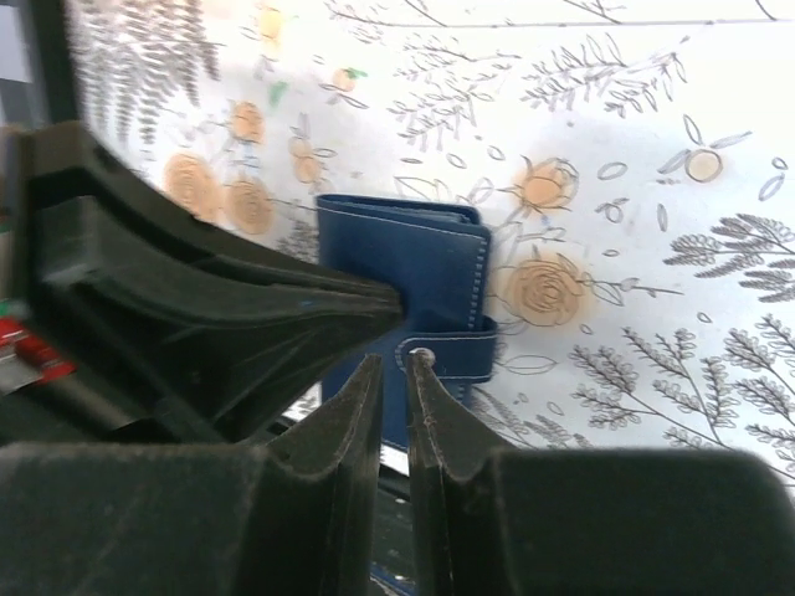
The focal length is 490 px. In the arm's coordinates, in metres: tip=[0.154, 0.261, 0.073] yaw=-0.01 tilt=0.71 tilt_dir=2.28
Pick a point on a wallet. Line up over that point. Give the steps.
Wallet: pixel (426, 248)
Going straight down, the gripper lands at: (452, 320)
Offset right in the picture ~ -0.011 m
Offset up in the picture ~ 0.027 m
Picture right, in the arm's axes = (cos(yaw), sin(yaw)) = (cos(-0.01), sin(-0.01)) = (1.000, -0.010)
Picture up, in the arm's axes = (-sin(yaw), cos(yaw)) = (0.010, 1.000)
Move = offset right * picture right + offset up * picture up = -0.011 * (1.000, -0.010) + 0.027 * (0.010, 1.000) = (-0.011, 0.027) m
New position = tip + move = (0.154, 0.261) + (-0.011, 0.027) = (0.143, 0.288) m
Distance to move = sqrt((-0.011)**2 + 0.027**2) = 0.029 m
Lined up to begin with (within 0.02 m)? 0.029 >= 0.02, so no
